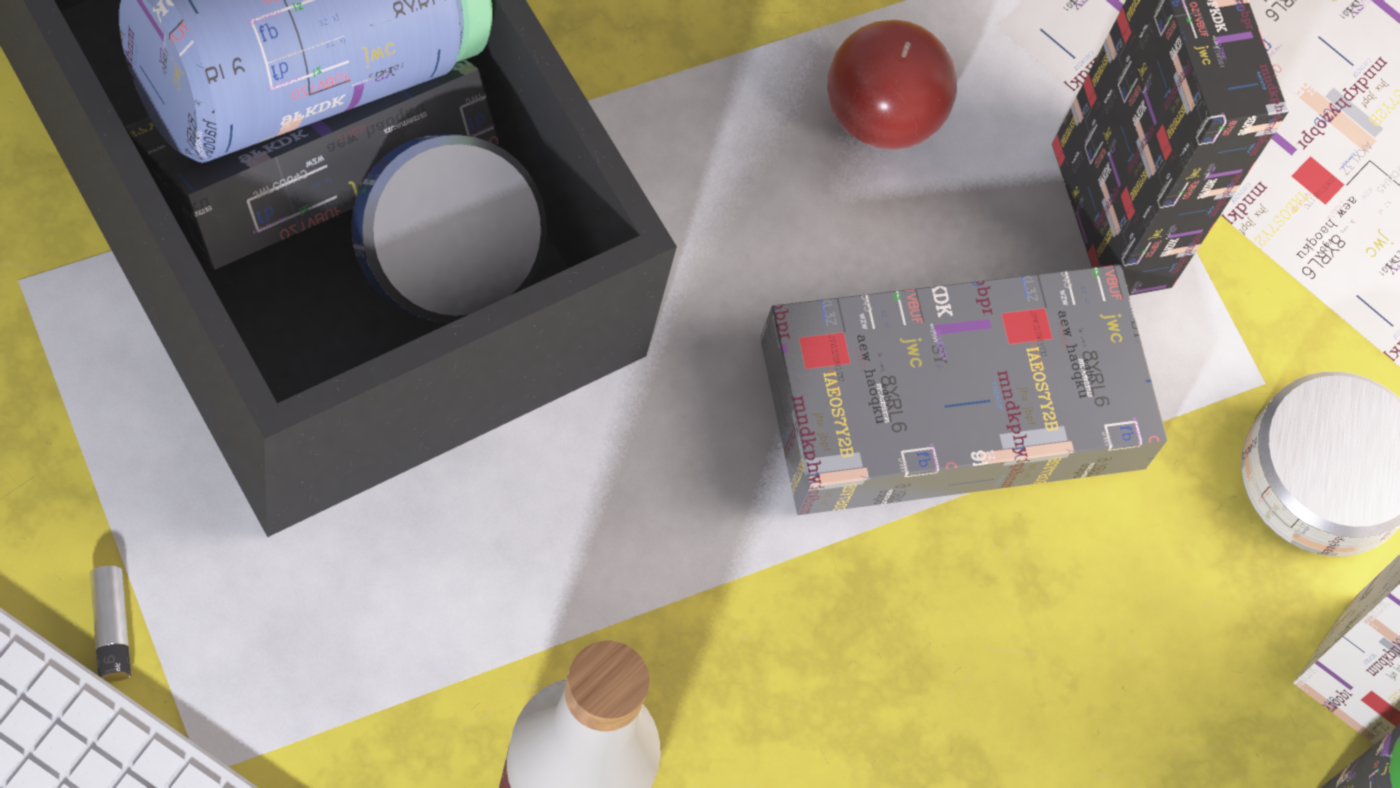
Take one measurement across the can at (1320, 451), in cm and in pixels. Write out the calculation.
Actual size ≈ 8.7 cm
Endpoints: (1320, 372), (1320, 554)
Size in the image = 554 − 372 = 182 px
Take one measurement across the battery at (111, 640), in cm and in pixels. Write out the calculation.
Actual size ≈ 5.3 cm
Endpoints: (104, 566), (115, 681)
Size in the image = √((115 − 104)² + (681 − 566)²) = 116 px
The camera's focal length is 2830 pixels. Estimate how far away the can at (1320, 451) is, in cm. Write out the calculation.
Depth = focal length × actual size / size in the image = 2830 × 8.7 / 182 = 135.3 cm
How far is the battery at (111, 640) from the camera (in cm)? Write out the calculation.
Depth = focal length × actual size / size in the image = 2830 × 5.3 / 116 = 129.3 cm
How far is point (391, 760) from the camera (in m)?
1.26
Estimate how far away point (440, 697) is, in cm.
127.3
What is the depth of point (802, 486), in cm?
131.1
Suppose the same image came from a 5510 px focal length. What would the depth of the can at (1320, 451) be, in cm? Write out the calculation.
Depth = focal length × actual size / size in the image = 5510 × 8.7 / 182 = 263.4 cm
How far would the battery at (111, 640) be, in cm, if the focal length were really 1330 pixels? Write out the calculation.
Depth = focal length × actual size / size in the image = 1330 × 5.3 / 116 = 60.8 cm
